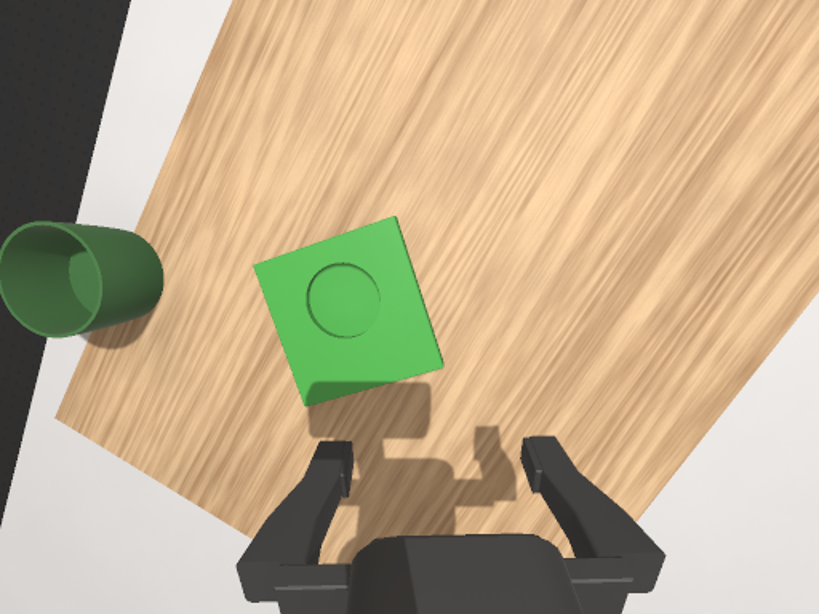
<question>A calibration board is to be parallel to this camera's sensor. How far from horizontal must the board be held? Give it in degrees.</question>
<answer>Roughly 10°.</answer>
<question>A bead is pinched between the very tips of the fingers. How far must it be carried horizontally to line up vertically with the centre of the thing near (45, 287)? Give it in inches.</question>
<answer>Roughly 7 inches.</answer>
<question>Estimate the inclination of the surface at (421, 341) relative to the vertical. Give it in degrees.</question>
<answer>Roughly 90°.</answer>
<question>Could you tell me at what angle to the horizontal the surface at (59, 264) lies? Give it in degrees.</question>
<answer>Roughly 87°.</answer>
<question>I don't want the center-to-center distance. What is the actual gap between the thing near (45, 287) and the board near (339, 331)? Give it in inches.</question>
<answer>Roughly 2 inches.</answer>
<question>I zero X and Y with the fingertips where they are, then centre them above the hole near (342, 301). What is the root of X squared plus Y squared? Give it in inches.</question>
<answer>Roughly 3 inches.</answer>
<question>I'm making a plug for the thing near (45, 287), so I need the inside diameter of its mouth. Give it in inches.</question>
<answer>Roughly 2 inches.</answer>
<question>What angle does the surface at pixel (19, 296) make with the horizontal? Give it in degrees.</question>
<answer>Roughly 90°.</answer>
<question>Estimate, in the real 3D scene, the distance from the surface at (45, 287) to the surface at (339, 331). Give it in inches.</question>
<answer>Roughly 6 inches.</answer>
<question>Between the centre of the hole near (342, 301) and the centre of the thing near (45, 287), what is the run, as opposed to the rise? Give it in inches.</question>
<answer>Roughly 5 inches.</answer>
